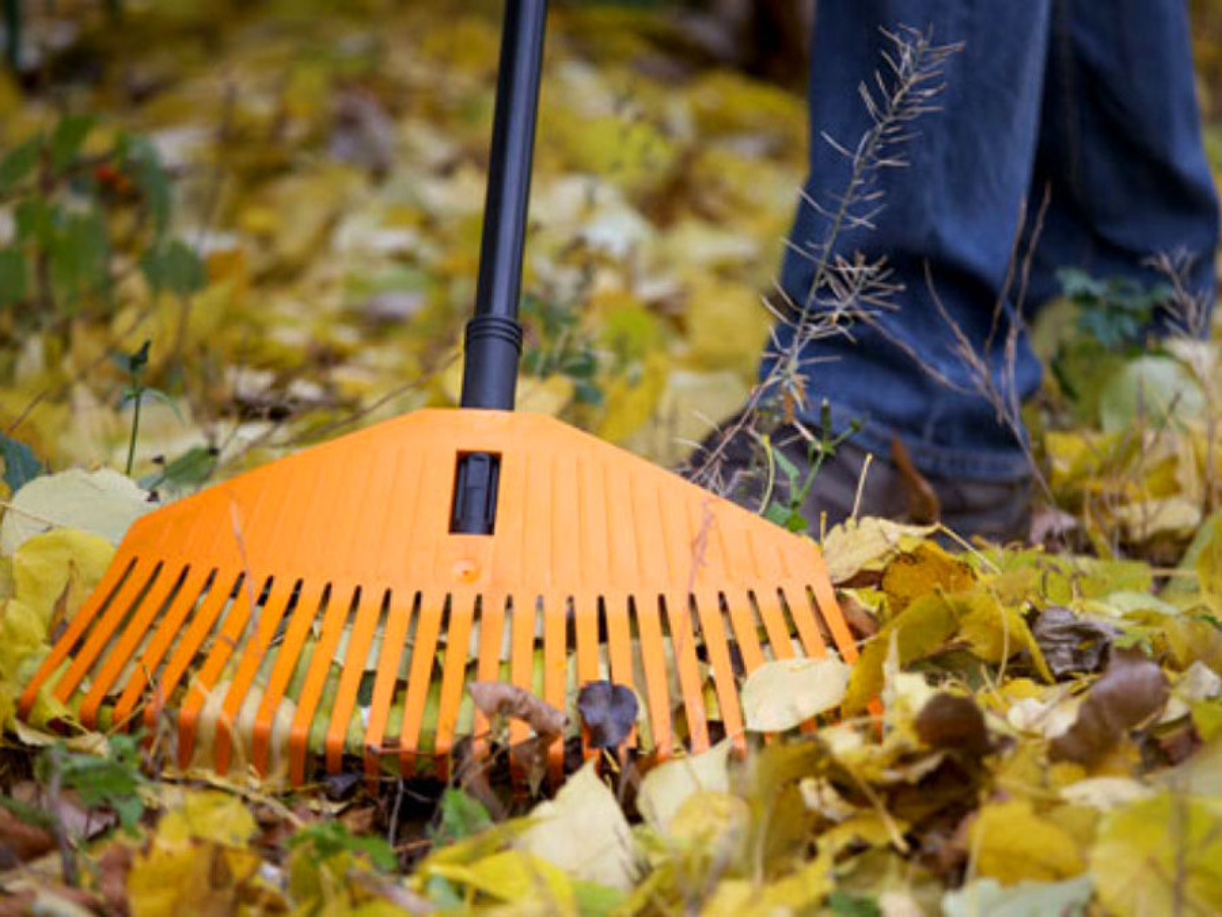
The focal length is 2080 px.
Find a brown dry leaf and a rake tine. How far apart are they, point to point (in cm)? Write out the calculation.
Brown dry leaf: at (1112, 709), depth ≈ 112.7 cm
Rake tine: at (318, 675), depth ≈ 120.5 cm
Gap in the image plane ≈ 44.2 cm
Depth gap = 120.5 − 112.7 = 7.8 cm
Distance = √(gap in the image plane² + depth gap²) = √(44.2² + 7.8²) = 44.9 cm
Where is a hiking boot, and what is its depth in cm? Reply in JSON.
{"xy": [871, 488], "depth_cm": 154.1}
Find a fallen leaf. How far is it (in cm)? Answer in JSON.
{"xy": [577, 836], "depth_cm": 111.2}
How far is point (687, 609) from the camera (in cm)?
122.7
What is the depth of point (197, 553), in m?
1.273
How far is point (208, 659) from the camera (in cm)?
122.5
